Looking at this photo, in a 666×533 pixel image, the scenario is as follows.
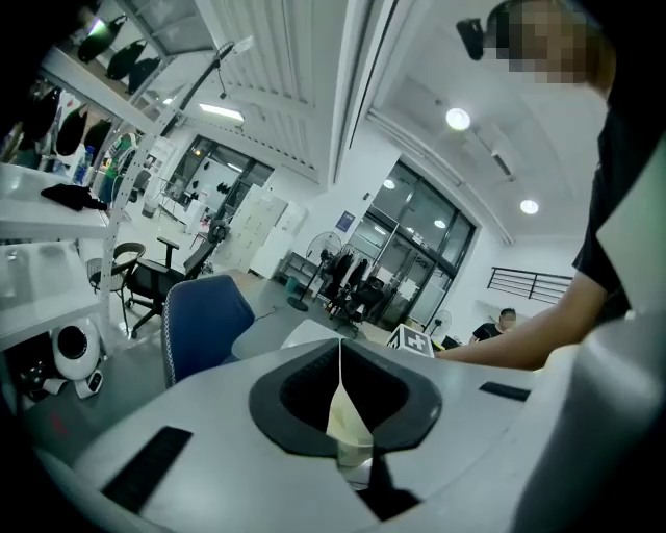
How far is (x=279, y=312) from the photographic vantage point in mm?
2133

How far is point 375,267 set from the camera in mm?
3997

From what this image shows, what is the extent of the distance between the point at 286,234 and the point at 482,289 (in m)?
6.321

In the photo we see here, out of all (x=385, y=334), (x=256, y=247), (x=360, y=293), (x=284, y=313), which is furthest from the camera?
(x=385, y=334)

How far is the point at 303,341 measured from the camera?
577 mm

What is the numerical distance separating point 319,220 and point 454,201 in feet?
13.889

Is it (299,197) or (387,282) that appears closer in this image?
(299,197)

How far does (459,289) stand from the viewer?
414.7 cm

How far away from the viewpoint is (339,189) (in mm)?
3596

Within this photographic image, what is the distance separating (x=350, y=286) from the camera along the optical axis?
3433 millimetres

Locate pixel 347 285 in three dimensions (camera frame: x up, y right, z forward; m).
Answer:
(-0.485, 0.205, 3.487)

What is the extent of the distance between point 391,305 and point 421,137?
15.784ft

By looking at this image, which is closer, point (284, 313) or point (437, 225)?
point (284, 313)

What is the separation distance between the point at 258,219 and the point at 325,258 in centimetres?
172.4

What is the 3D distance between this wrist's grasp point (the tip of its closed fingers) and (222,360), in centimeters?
73.2

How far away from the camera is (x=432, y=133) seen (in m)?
3.252

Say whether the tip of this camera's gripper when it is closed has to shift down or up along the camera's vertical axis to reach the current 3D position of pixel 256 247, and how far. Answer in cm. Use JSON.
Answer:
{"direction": "up", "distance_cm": 41.0}

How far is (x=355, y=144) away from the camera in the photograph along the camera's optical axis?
11.601ft

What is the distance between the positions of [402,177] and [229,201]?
4.962 m

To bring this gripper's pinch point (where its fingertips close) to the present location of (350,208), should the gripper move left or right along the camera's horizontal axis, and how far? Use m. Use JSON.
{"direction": "right", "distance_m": 0.287}

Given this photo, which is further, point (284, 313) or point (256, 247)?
point (256, 247)

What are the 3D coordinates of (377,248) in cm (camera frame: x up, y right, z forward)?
(42.0, 104.0, 407.3)

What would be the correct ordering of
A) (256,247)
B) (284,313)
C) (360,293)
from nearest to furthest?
1. (284,313)
2. (360,293)
3. (256,247)

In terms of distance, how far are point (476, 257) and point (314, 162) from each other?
5523mm

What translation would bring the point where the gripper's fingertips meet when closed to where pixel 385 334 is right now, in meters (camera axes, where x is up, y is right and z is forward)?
(-1.846, 1.270, 3.810)

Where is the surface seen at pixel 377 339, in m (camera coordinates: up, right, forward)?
(-1.679, 0.869, 3.227)

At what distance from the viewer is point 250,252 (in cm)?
307.6
